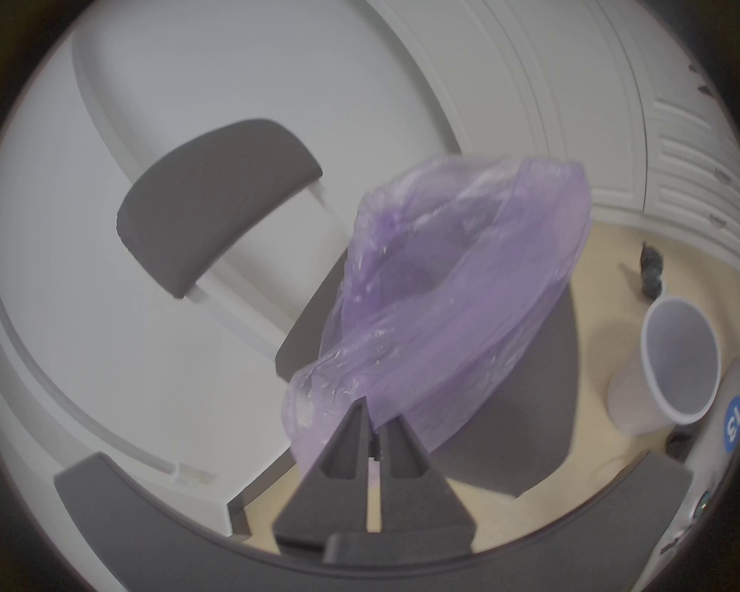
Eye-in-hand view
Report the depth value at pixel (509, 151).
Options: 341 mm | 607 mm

607 mm

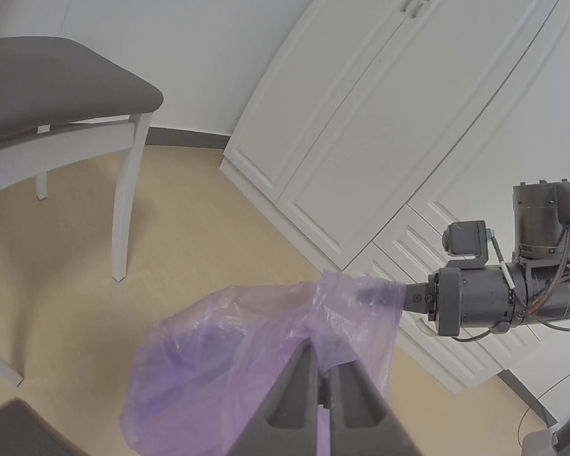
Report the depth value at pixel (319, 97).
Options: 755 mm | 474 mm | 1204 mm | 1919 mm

755 mm

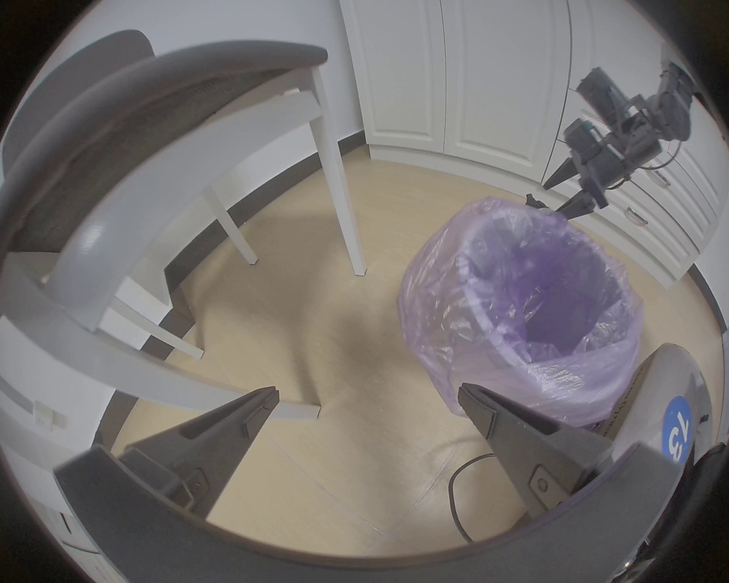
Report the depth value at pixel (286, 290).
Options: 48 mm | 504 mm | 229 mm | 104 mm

504 mm

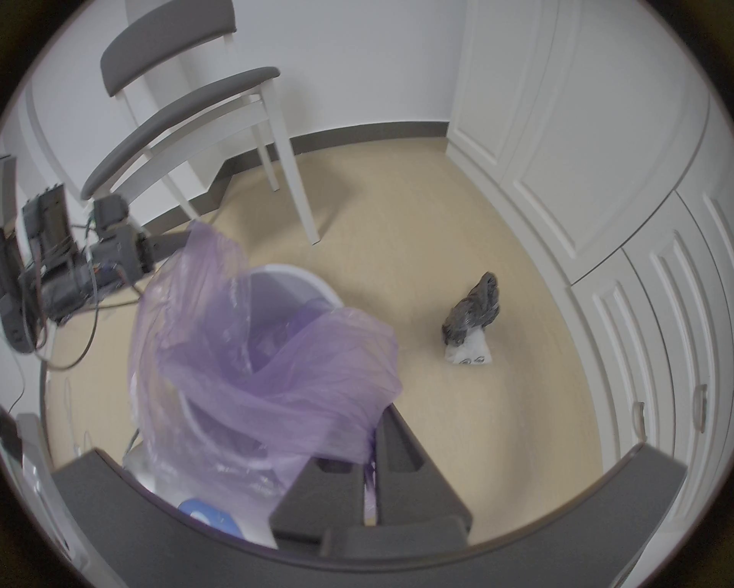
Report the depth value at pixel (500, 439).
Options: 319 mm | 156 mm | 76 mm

319 mm

